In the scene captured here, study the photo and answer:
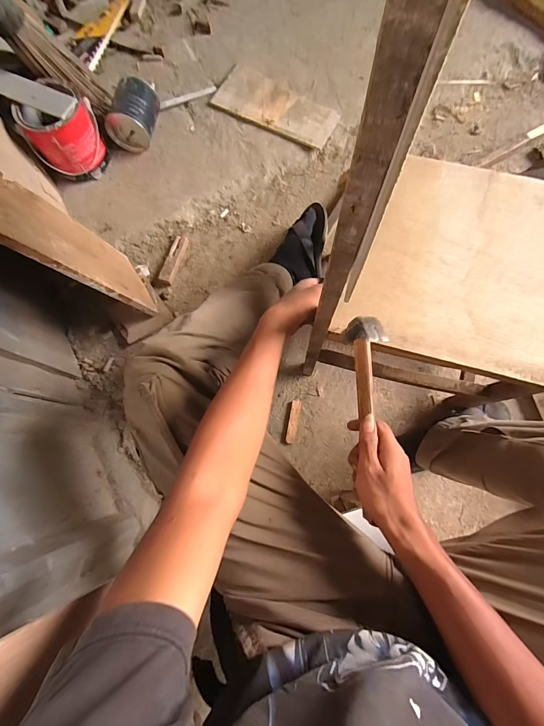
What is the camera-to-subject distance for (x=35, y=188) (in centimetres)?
78.5

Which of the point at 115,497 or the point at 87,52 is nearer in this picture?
the point at 115,497

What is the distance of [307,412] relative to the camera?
788 millimetres

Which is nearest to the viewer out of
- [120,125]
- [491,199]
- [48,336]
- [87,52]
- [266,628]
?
[266,628]

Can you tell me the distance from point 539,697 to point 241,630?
27.6 cm

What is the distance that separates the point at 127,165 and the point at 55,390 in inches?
24.43

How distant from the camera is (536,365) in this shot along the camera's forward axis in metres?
0.474

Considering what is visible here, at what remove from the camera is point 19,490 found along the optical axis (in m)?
0.506

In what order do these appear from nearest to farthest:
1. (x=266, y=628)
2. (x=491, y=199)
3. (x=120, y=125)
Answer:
(x=266, y=628), (x=491, y=199), (x=120, y=125)

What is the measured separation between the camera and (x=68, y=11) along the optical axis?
103.0 centimetres

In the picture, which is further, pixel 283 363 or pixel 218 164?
pixel 218 164

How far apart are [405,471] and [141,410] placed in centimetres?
33.1

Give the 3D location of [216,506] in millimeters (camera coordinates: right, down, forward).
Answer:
(-50, 130, 309)

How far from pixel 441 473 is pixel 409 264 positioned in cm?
38.2

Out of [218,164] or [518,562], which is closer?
[518,562]

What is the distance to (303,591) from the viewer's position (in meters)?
0.393

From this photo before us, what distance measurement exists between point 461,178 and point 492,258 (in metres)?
0.146

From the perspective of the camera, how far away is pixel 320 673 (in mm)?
302

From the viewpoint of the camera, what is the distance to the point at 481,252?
1.697ft

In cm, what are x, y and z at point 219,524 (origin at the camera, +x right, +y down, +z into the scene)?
(-4.6, 14.2, 30.1)

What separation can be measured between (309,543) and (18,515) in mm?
412

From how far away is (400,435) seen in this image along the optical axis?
77.0cm

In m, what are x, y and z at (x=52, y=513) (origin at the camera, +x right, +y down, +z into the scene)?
(-0.350, 0.240, 0.546)
